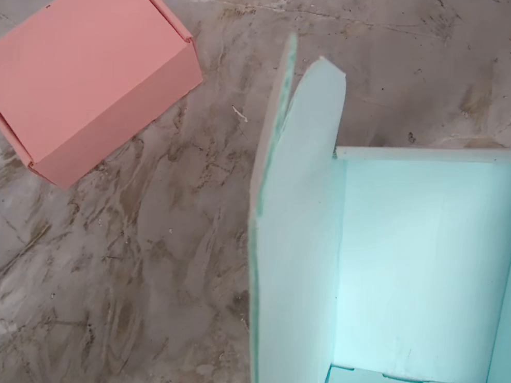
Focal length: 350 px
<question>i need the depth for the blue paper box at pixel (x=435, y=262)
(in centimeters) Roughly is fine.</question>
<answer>20cm.</answer>
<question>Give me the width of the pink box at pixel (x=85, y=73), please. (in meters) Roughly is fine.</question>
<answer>0.15m.</answer>
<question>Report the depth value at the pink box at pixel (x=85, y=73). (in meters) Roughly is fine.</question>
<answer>0.26m.</answer>
